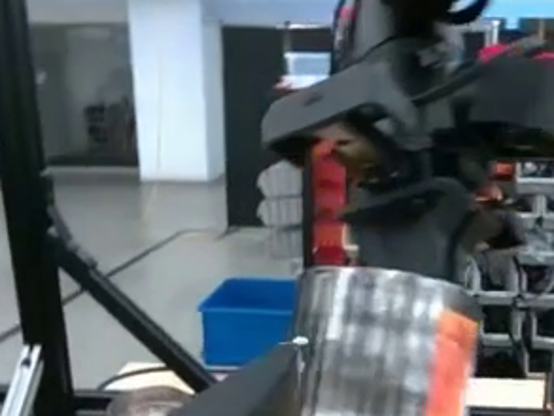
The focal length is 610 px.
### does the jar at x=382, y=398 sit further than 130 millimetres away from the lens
yes

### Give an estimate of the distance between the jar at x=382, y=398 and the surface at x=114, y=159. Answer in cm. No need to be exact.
546 centimetres or so.

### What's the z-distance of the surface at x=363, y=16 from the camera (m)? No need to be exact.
Depth: 0.32 metres.

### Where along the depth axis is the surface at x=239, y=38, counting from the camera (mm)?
Somewhere near 4978 millimetres.

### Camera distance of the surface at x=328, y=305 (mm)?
Estimated at 216 millimetres.

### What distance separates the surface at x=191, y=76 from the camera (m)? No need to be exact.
I'd say 5.30 metres.

